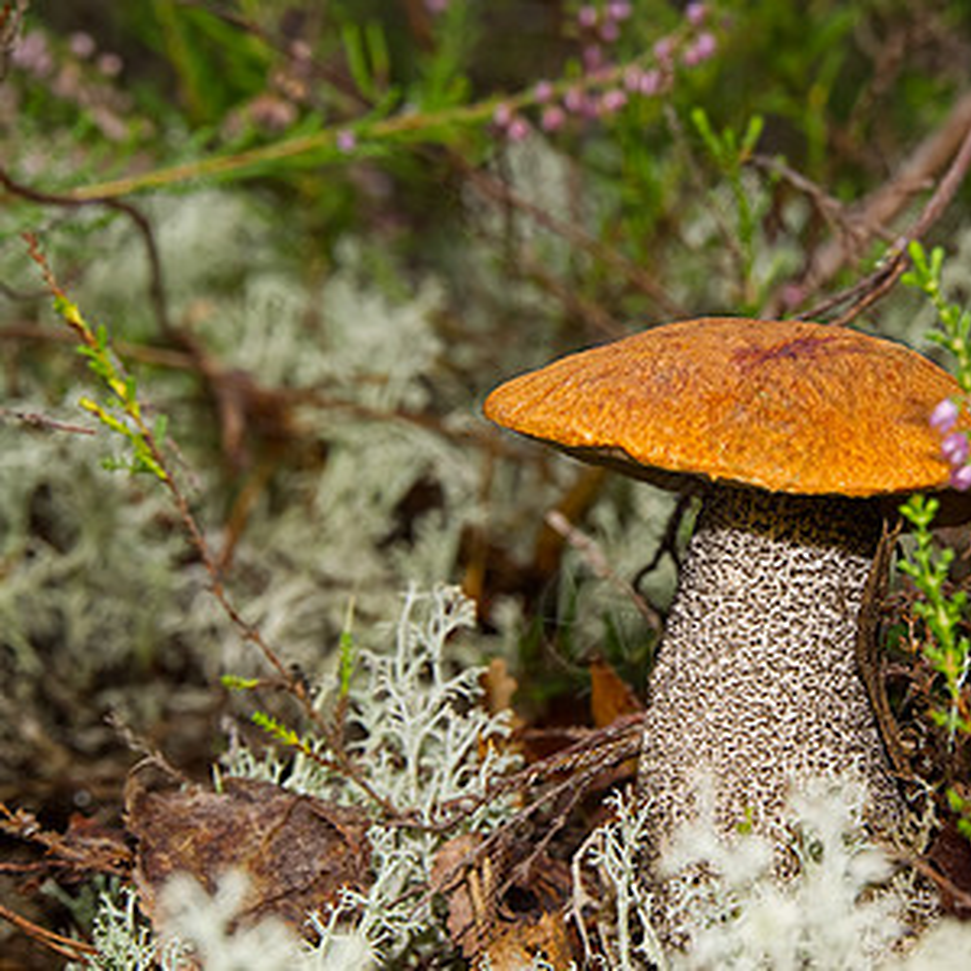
Compute the depth of the brown fallen leaf located at <250, 846> in camera coordinates. Give it in inches.
Roughly 12.0in

Depth of the mushroom stem located at <765, 668> from the viewer? Give it in inches.
Roughly 11.6in

Depth check: which is nearer the camera, the thin twig located at <212, 558> or the orange mushroom cap?
The orange mushroom cap

Of the two, the mushroom and pixel <966, 464>, which one is farther back?
The mushroom

How much extra distance from the camera does pixel <1, 27> have compared with pixel <898, 477>? Give it in inches.
Roughly 3.2in

Is pixel <322, 833> less than 8.7in away from where the picture was taken? Answer yes or no.
No

how far away is the brown fallen leaf located at <250, 846> from the thin twig located at <212, 558>
Give it in inches.
Roughly 2.1in

